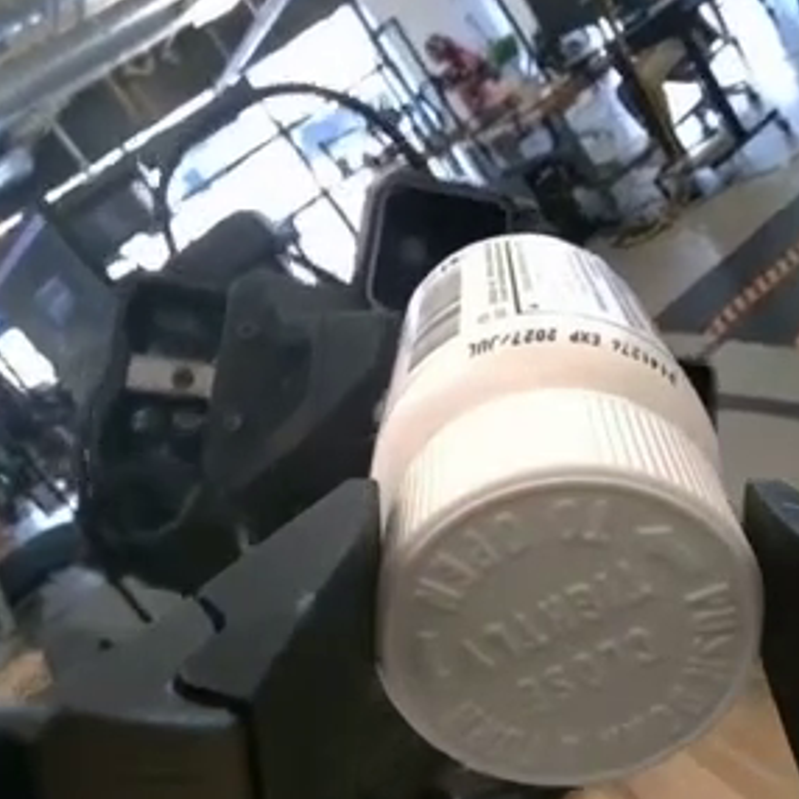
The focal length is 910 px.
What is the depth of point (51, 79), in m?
4.658
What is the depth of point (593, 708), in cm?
10.4
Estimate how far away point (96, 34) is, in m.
4.674
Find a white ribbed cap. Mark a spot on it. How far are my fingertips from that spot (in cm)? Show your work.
Where the fingertips would meet: at (574, 513), depth ≈ 10.9 cm
White ribbed cap: at (571, 579), depth ≈ 9.8 cm
Forward = object depth - fingertip depth = 9.8 - 10.9 = -1.1 cm
Right of the fingertips ≈ -0.1 cm
Down from the fingertips ≈ 0.5 cm
Distance = √(forward² + right² + down²) = √((-1.1)² + (-0.1)² + 0.5²) = 1.2 cm
